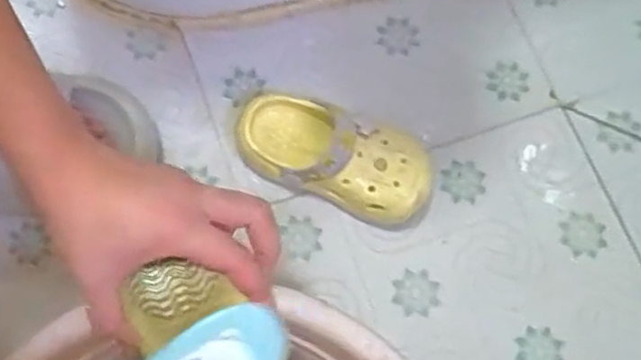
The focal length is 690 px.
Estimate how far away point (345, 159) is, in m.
0.548
